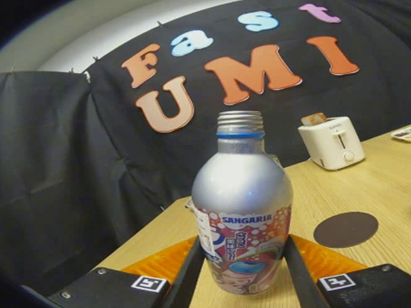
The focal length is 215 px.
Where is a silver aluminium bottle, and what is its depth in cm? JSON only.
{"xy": [242, 197], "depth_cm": 10.2}
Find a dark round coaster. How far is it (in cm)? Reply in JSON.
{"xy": [346, 229], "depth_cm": 22.1}
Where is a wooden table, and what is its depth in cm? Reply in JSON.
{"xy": [394, 185], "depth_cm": 26.2}
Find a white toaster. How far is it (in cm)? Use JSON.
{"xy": [332, 143], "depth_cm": 44.0}
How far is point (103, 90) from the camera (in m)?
0.90
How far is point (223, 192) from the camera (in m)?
0.10
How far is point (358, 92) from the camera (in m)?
0.66
